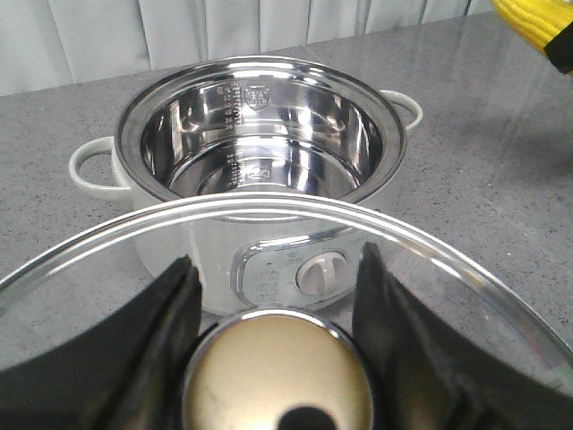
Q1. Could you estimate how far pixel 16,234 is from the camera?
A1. It's 442 millimetres away.

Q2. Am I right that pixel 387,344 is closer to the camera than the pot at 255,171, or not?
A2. yes

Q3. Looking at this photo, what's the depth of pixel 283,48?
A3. About 788 millimetres.

